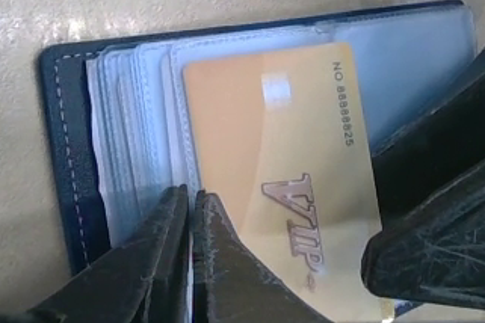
- To get the card holder located at x=64, y=79 out of the picture by the shortest sideways route, do I slide it left or right?
= left
- Scanning this image right to left, as in Arabic, would you reach the card holder located at x=64, y=79 after or before the centre?
= after
